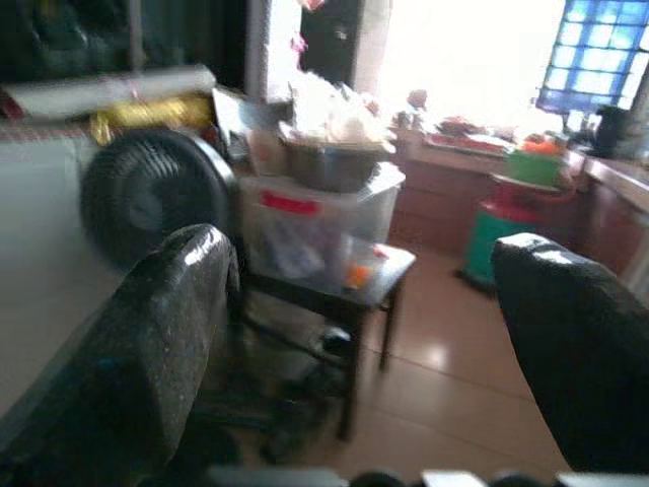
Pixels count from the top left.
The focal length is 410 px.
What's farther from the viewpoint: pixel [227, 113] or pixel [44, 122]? pixel [227, 113]
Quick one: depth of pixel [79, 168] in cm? 69.7
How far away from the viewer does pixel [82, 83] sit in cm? 72.0
